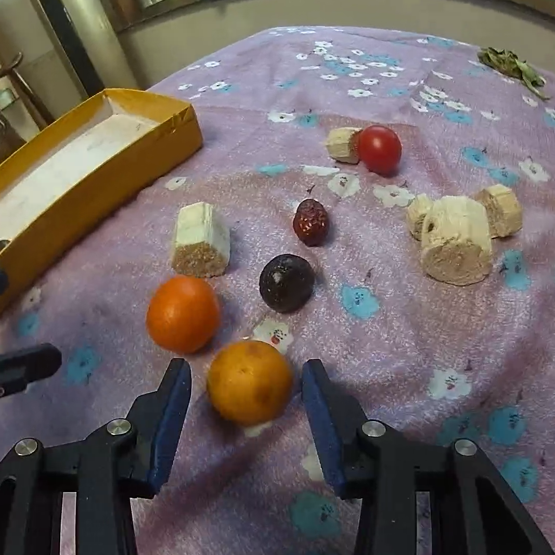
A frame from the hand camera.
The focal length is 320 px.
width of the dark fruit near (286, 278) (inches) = 1
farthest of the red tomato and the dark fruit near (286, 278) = red tomato
